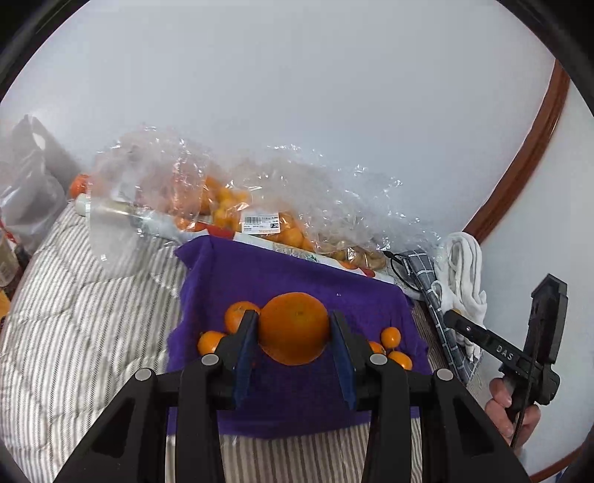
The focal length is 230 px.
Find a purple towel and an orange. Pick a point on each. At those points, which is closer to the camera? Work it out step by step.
Purple towel: pixel (297, 399), depth ≈ 20.5 cm
Orange: pixel (293, 327), depth ≈ 10.5 cm
Comparison: 10.5 < 20.5
Answer: orange
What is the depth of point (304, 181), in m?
0.356
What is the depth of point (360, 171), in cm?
34.4
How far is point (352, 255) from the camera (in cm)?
39.8
